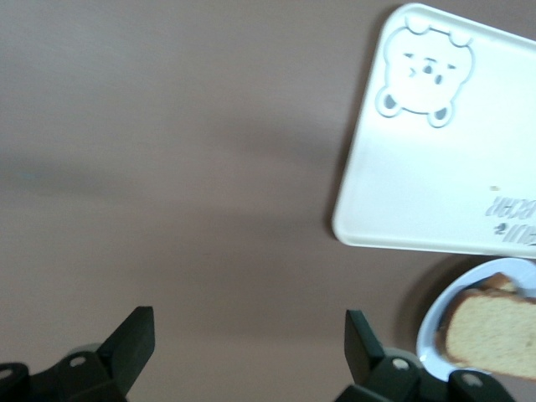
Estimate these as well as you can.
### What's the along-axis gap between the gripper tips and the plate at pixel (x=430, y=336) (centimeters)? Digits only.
27.9

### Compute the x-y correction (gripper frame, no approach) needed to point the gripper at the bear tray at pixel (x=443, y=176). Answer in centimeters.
right: 22.6 / up: 7.6

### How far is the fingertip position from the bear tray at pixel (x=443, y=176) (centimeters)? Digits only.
34.3

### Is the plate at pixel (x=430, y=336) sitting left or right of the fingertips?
right

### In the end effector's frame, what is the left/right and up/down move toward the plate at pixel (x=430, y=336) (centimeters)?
right: 23.6 / down: 14.9

